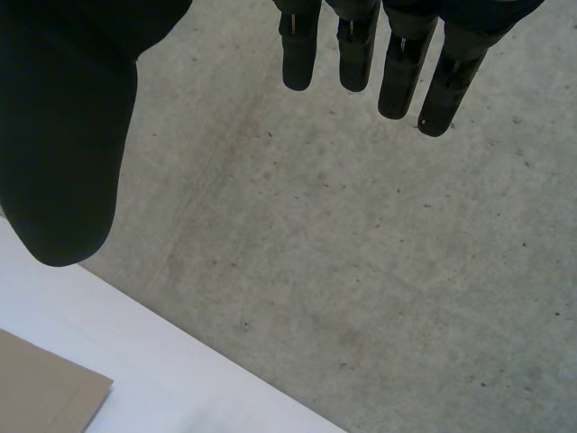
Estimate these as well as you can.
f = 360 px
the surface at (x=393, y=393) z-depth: 661 millimeters
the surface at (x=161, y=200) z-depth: 722 millimeters
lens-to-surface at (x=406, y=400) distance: 658 millimeters
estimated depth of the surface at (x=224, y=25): 700 millimeters
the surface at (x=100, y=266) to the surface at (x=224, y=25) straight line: 554 millimeters
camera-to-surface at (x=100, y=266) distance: 741 millimeters
